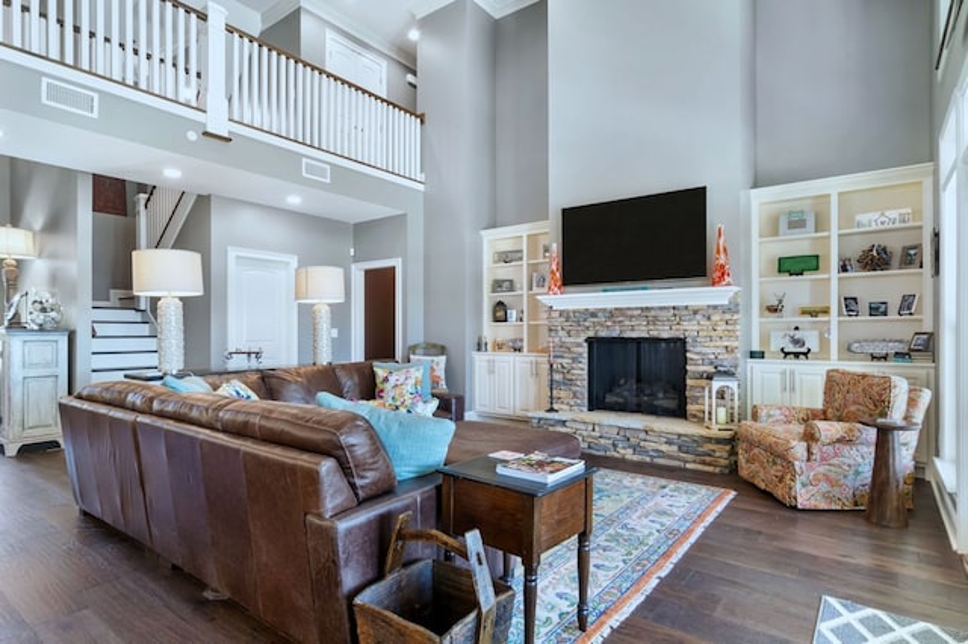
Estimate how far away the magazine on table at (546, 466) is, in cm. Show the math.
Edges: (497, 458), (583, 471)
True size ≈ 32.3 cm
Size in pixels = √((583 - 497)² + (471 - 458)²) = 87 px
Focal length ≈ 520 px
Distance from the camera = focal length · true size / size in pixels = 520 · 32.3 / 87 = 193.1 cm
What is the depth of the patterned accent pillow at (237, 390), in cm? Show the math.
Edges: (215, 389), (260, 398)
True size ≈ 29.4 cm
Size in pixels = √((260 - 215)² + (398 - 389)²) = 46 px
Distance from the camera = focal length · true size / size in pixels = 520 · 29.4 / 46 = 332.3 cm
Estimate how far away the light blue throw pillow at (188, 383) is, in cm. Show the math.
Edges: (162, 383), (209, 384)
True size ≈ 26.5 cm
Size in pixels = √((209 - 162)² + (384 - 383)²) = 47 px
Distance from the camera = focal length · true size / size in pixels = 520 · 26.5 / 47 = 293.2 cm
